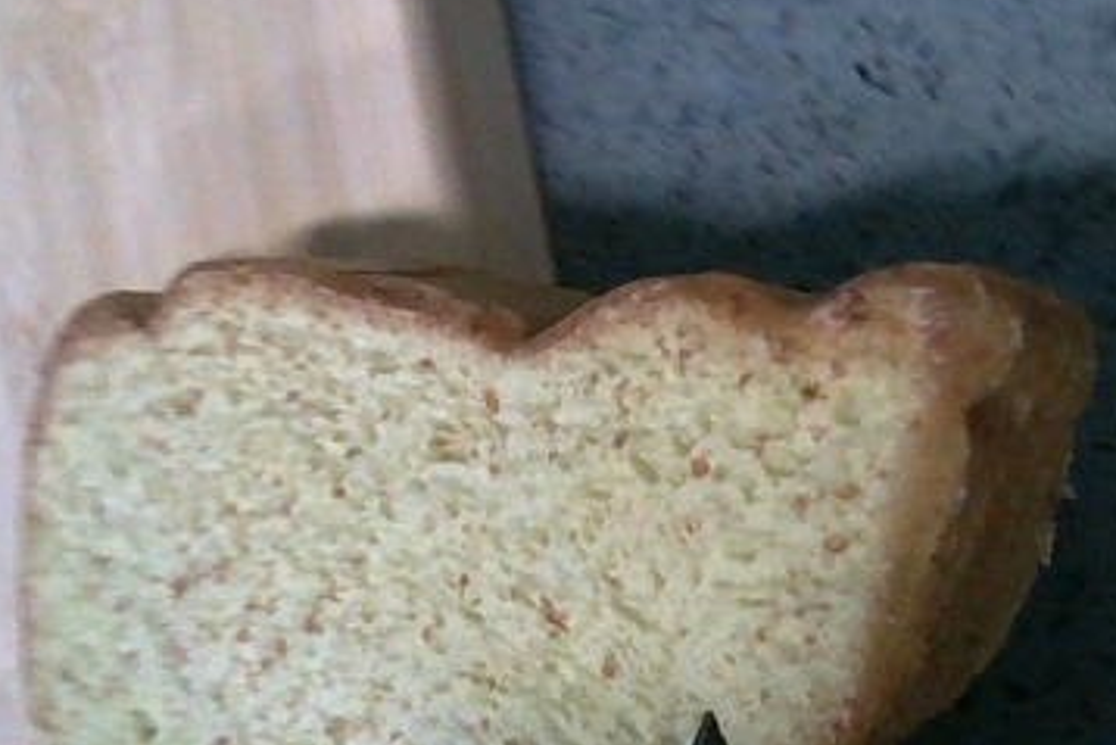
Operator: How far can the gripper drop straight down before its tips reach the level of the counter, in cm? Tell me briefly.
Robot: The drop is 3.1 centimeters.
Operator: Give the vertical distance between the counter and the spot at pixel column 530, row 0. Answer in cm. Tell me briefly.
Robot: Its height is 0.0 centimeters.
